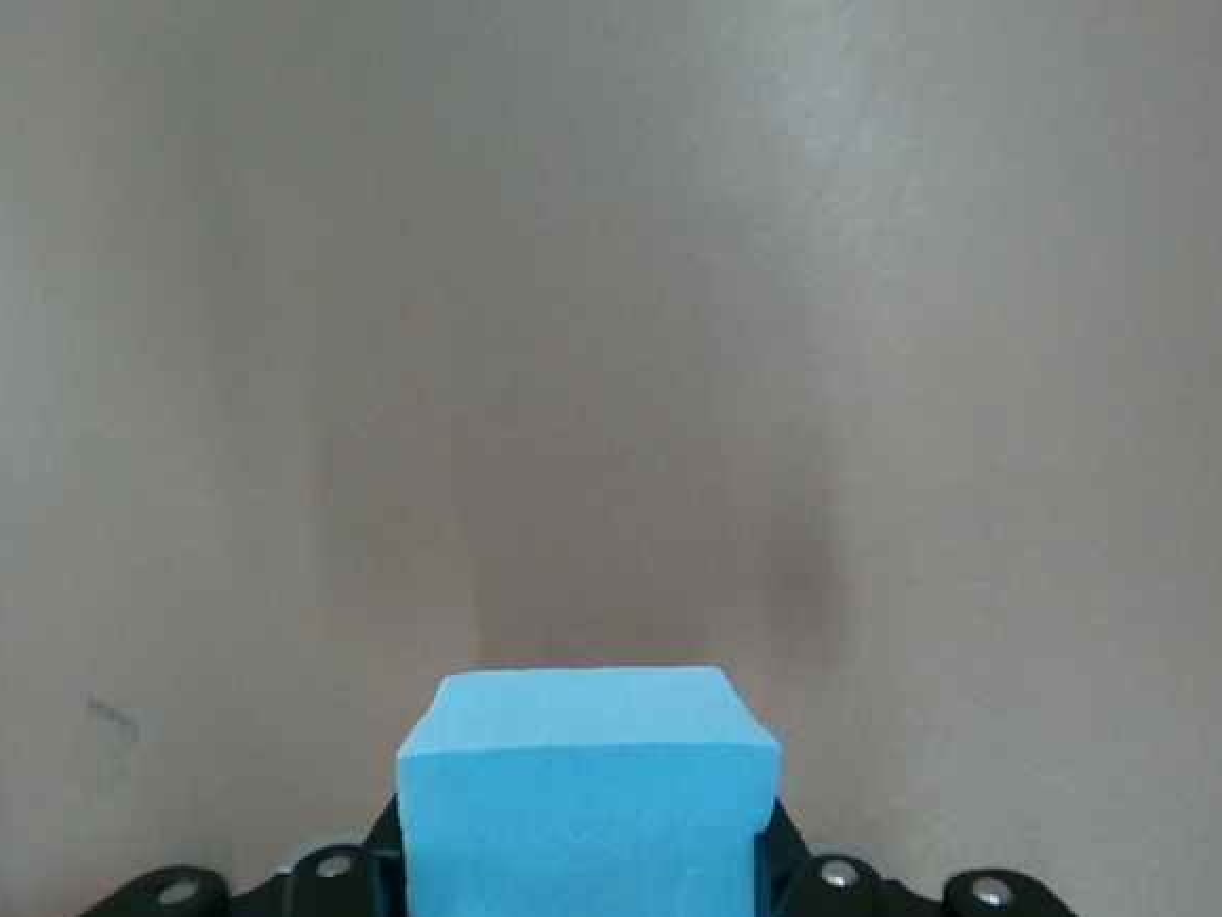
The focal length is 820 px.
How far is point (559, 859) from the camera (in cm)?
12.3
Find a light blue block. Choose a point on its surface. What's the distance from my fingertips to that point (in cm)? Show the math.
Where the fingertips would meet: pixel (591, 823), depth ≈ 16.4 cm
Light blue block: pixel (582, 810), depth ≈ 12.3 cm
Forward = object depth − fingertip depth = 12.3 − 16.4 = -4.1 cm
Right of the fingertips ≈ 0.1 cm
Down from the fingertips ≈ -1.8 cm
Distance = √(forward² + right² + down²) = √((-4.1)² + 0.1² + (-1.8)²) = 4.5 cm
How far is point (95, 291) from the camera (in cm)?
26.0
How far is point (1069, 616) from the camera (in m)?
0.210
